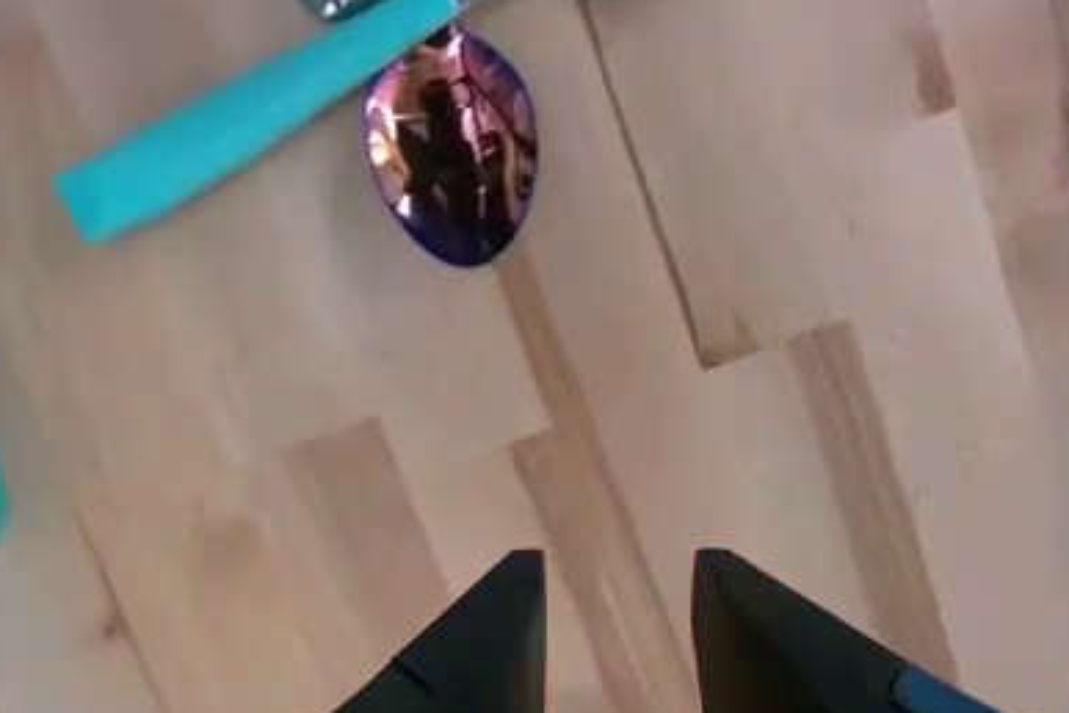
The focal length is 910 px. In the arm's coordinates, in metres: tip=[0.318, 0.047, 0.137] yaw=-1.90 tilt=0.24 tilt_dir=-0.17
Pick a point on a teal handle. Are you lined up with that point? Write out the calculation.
Teal handle: pixel (125, 189)
Where the gripper would land: (616, 451)
Offset right in the image ≈ -0.123 m
Offset up in the image ≈ 0.069 m
Image right, in the arm's axes = (cos(yaw), sin(yaw)) = (cos(-1.90), sin(-1.90)) = (-0.323, -0.946)
Image up, in the arm's axes = (-sin(yaw), cos(yaw)) = (0.946, -0.323)
Move = offset right · image right + offset up · image up = -0.123 · (-0.323, -0.946) + 0.069 · (0.946, -0.323) = (0.105, 0.094) m
New position = tip + move = (0.318, 0.047) + (0.105, 0.094) = (0.423, 0.141) m
Distance to move = √(0.105² + 0.094²) = 0.141 m
Lined up (within 0.02 m)? 0.141 ≥ 0.02, so no
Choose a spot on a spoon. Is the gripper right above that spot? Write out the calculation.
Spoon: pixel (451, 103)
Where the gripper would land: (616, 451)
Offset right in the image ≈ -0.040 m
Offset up in the image ≈ 0.088 m
Image right, in the arm's axes = (cos(yaw), sin(yaw)) = (cos(-1.90), sin(-1.90)) = (-0.323, -0.946)
Image up, in the arm's axes = (-sin(yaw), cos(yaw)) = (0.946, -0.323)
Move = offset right · image right + offset up · image up = -0.040 · (-0.323, -0.946) + 0.088 · (0.946, -0.323) = (0.096, 0.009) m
New position = tip + move = (0.318, 0.047) + (0.096, 0.009) = (0.414, 0.056) m
Distance to move = √(0.096² + 0.009²) = 0.096 m
Lined up (within 0.02 m)? 0.096 ≥ 0.02, so no
